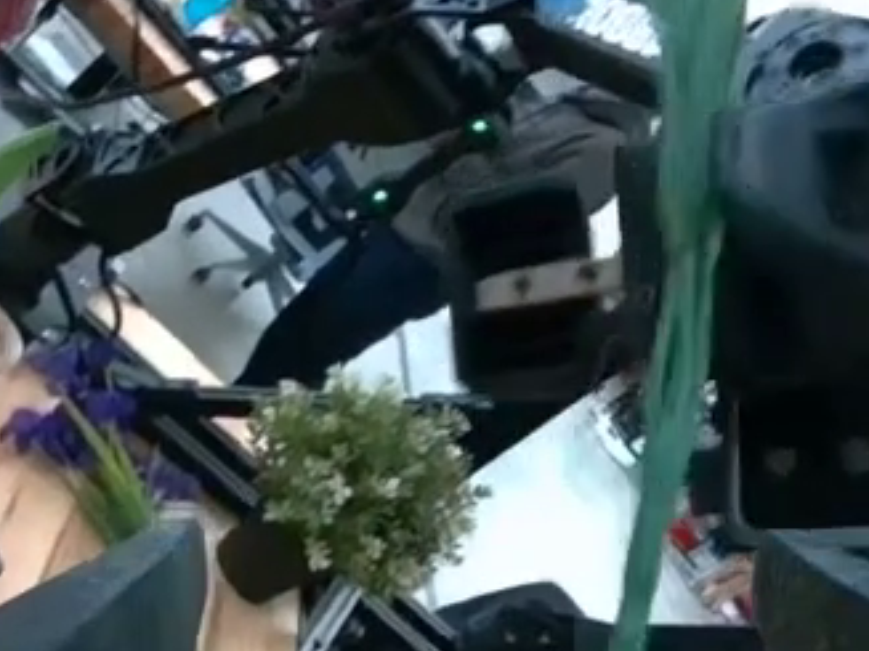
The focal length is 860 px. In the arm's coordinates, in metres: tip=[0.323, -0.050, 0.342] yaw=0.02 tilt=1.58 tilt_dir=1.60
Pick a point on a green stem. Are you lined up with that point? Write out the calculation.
Green stem: pixel (671, 333)
Spot straight below the gripper: below the picture
Error right in the picture ≈ 0.004 m
Error up in the picture ≈ 0.038 m
Picture right, in the arm's axes = (cos(yaw), sin(yaw)) = (cos(0.02), sin(0.02)) = (1.000, 0.020)
Picture up, in the arm's axes = (-sin(yaw), cos(yaw)) = (-0.020, 1.000)
Move = error right × picture right + error up × picture up = 0.004 × (1.000, 0.020) + 0.038 × (-0.020, 1.000) = (0.003, 0.038) m
New position = tip + move = (0.323, -0.050) + (0.003, 0.038) = (0.326, -0.012) m
Length of the move = √(0.003² + 0.038²) = 0.038 m
Lined up (within 0.02 m)? 0.038 ≥ 0.02, so no
